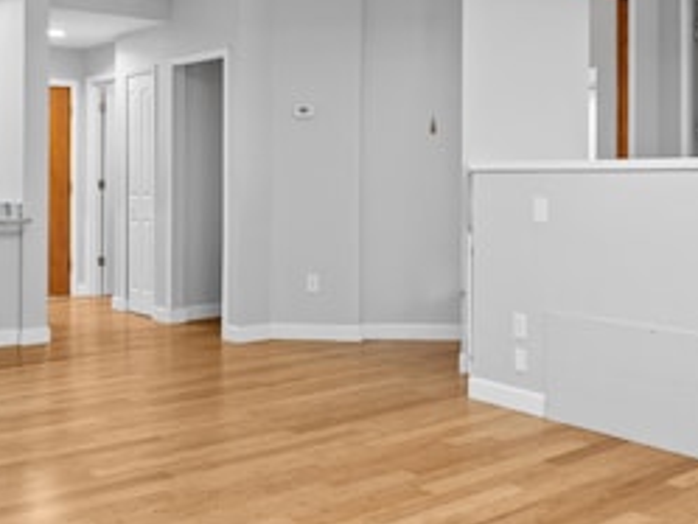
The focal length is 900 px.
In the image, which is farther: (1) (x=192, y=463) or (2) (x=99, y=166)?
(2) (x=99, y=166)

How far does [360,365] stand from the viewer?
591cm

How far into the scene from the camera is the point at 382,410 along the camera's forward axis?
4.73m

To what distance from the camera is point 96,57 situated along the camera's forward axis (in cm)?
911

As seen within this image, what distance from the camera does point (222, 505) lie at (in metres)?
3.33

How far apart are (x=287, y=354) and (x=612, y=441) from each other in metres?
2.72

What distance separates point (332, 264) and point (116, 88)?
3.08 metres

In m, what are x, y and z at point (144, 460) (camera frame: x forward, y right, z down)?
(3.89, -0.86, 0.83)

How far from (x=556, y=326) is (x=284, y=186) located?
9.80 feet

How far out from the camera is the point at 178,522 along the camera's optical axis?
317 cm

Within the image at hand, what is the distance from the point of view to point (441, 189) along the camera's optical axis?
672 centimetres

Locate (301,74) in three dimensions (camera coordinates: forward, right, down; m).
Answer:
(6.85, -0.36, -1.44)

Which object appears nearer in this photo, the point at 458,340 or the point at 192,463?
the point at 192,463

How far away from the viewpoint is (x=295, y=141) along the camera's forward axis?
6885mm

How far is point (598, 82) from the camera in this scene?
6665mm

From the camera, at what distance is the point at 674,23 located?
21.8 ft

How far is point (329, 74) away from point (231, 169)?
3.41 feet

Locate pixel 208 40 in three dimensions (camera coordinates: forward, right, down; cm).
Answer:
(711, -110, -176)

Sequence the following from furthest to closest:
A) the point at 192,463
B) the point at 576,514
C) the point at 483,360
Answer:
1. the point at 483,360
2. the point at 192,463
3. the point at 576,514

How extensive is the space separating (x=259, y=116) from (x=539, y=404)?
335cm

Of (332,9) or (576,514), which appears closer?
(576,514)

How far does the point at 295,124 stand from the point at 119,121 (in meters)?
2.46

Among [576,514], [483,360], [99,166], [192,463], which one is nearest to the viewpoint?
[576,514]
